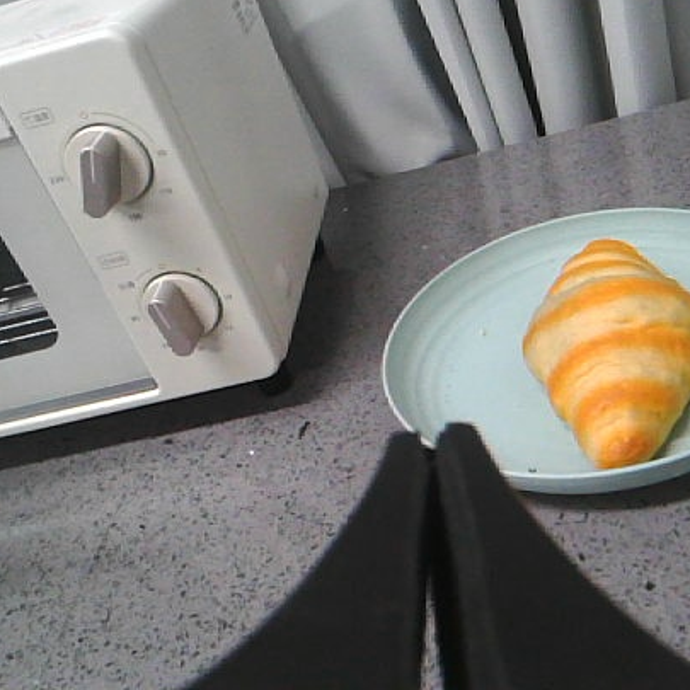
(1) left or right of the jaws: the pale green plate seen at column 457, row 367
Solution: right
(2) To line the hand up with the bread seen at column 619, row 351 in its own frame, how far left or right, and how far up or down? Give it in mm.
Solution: right: 75 / down: 80
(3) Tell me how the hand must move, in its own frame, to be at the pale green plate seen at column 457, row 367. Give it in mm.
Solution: right: 13 / down: 126 / forward: 277
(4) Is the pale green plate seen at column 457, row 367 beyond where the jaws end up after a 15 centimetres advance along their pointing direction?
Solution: Yep.
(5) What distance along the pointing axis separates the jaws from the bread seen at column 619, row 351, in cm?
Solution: 20.1
